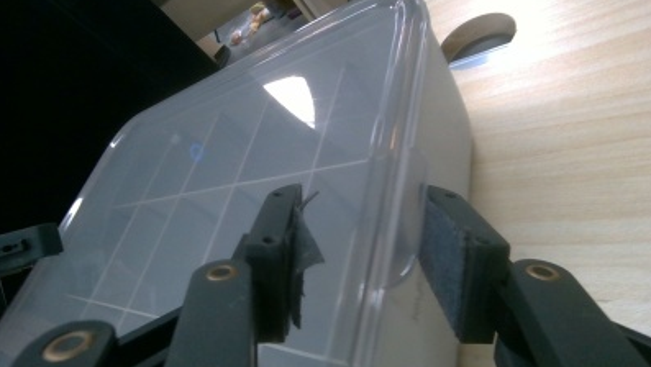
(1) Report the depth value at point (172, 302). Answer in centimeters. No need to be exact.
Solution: about 19 cm
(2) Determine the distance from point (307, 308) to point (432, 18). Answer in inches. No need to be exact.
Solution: about 10 in
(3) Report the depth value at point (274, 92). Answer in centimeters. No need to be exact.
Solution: about 22 cm
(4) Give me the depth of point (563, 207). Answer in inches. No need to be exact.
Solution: about 6 in
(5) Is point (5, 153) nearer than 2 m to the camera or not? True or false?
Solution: true
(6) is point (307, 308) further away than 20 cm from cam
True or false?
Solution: false
